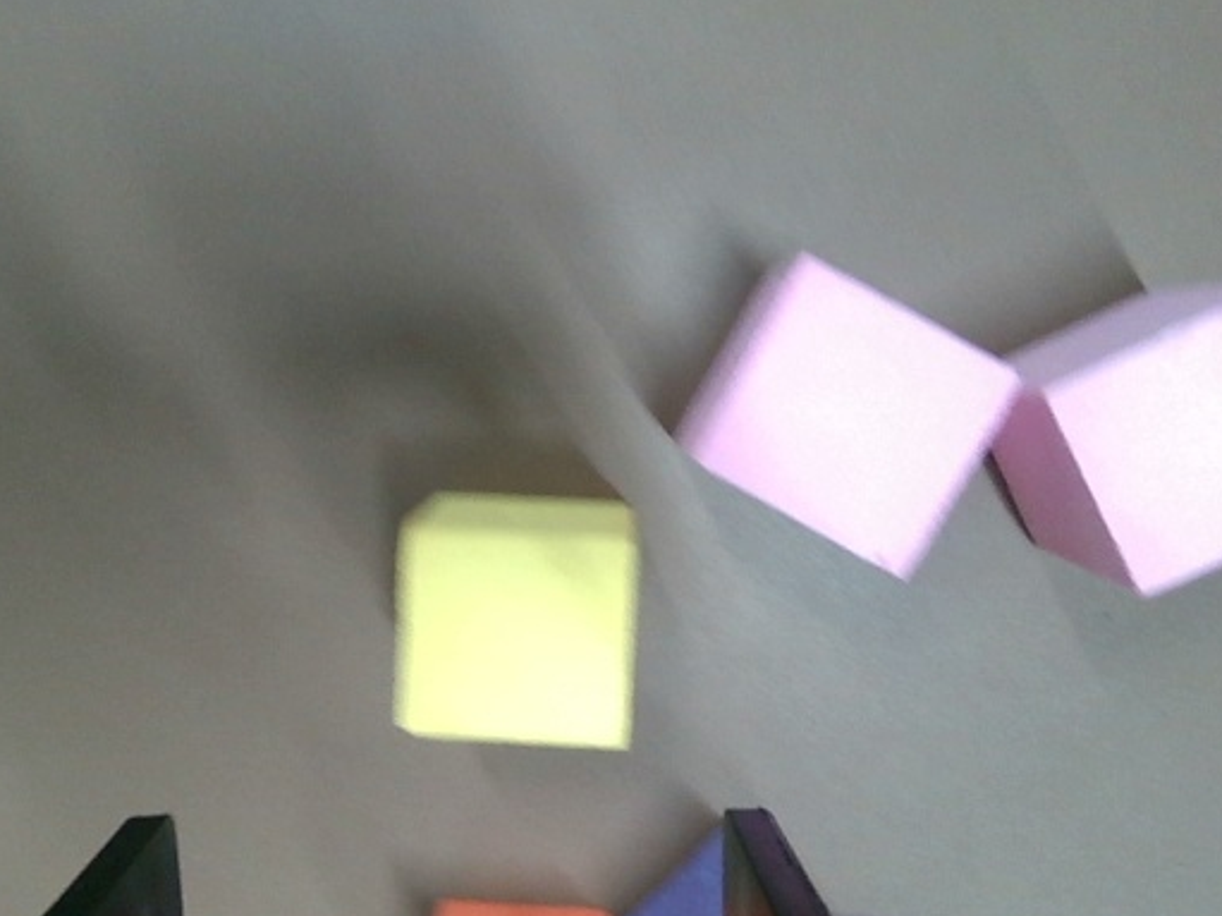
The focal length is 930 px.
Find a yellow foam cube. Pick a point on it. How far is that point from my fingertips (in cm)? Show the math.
Where the fingertips would meet: at (454, 823), depth ≈ 16.4 cm
Yellow foam cube: at (517, 584), depth ≈ 24.0 cm
Ahead = object depth - fingertip depth = 24.0 - 16.4 = 7.6 cm
Right of the fingertips ≈ 1.1 cm
Down from the fingertips ≈ -3.4 cm
Distance = sqrt(ahead^2 + right^2 + down^2) = sqrt(7.6^2 + 1.1^2 + (-3.4)^2) = 8.4 cm
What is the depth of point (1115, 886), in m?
0.30
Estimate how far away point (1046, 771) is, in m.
0.30
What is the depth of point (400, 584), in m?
0.31
